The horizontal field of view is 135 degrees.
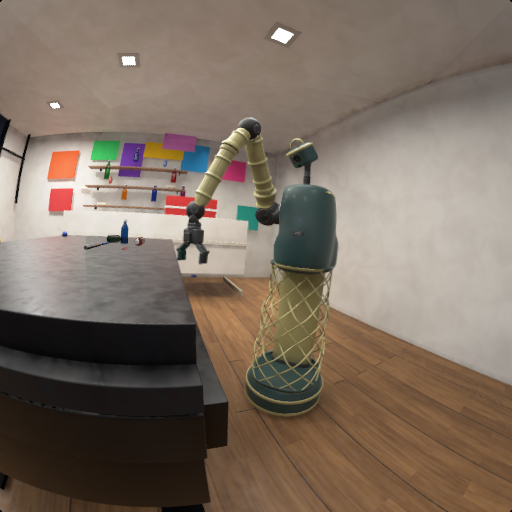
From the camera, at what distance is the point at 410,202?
2.240 m

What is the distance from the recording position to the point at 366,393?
4.338ft

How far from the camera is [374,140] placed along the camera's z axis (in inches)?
105.92

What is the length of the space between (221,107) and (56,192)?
169.56 inches

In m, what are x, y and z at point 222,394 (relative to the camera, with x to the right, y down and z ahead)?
(-0.049, 0.203, 0.271)

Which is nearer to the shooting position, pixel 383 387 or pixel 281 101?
pixel 383 387

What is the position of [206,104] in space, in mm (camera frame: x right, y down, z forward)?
(-900, -2754, 3212)

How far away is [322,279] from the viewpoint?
4.443ft

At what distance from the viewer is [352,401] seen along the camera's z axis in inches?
49.21

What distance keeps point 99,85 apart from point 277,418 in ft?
15.700

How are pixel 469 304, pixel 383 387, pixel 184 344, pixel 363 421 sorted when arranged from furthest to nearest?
1. pixel 469 304
2. pixel 383 387
3. pixel 363 421
4. pixel 184 344

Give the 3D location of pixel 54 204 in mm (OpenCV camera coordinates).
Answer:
(-4805, -1228, 3490)

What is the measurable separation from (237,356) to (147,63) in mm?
3862

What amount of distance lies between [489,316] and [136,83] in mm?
5551

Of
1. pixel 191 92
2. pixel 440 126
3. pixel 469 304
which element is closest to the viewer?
pixel 469 304

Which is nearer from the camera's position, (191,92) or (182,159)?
(191,92)

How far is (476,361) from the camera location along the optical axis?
123.5 cm

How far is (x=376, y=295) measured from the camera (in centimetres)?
273.4

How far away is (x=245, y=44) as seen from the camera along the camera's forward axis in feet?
5.668

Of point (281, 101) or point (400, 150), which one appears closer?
point (400, 150)

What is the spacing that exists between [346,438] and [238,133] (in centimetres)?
177.3

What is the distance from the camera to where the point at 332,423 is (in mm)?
1049

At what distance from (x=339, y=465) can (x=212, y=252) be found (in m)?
3.173
